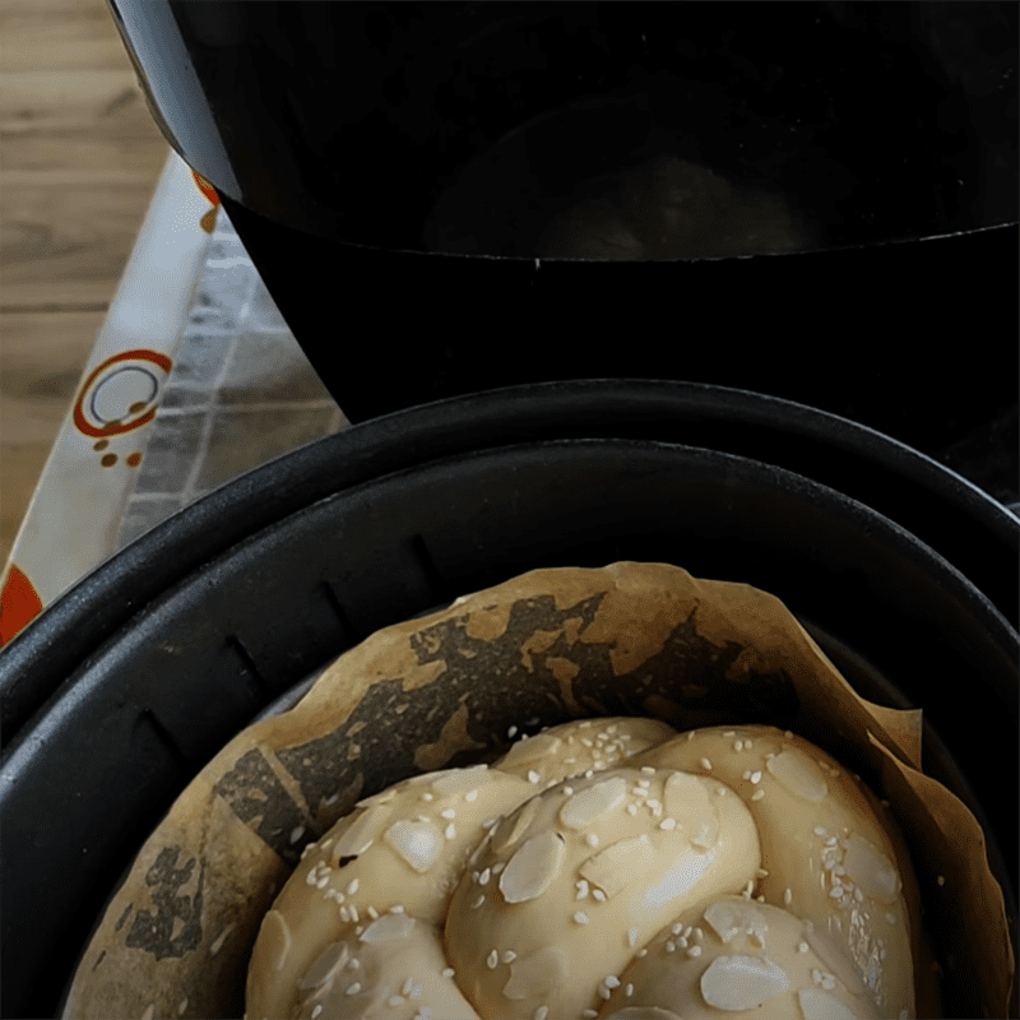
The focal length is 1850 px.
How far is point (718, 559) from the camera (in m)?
0.421
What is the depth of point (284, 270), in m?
0.472
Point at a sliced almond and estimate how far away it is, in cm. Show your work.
Pixel: (742, 982)
Edges: (701, 986), (788, 978)
Apparent size = sqrt((788 - 701)^2 + (986 - 978)^2) = 87 px
Actual size: about 1.7 cm
Distance = focal length * actual size / apparent size = 1850 * 1.7 / 87 = 36.1 cm
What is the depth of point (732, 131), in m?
0.398
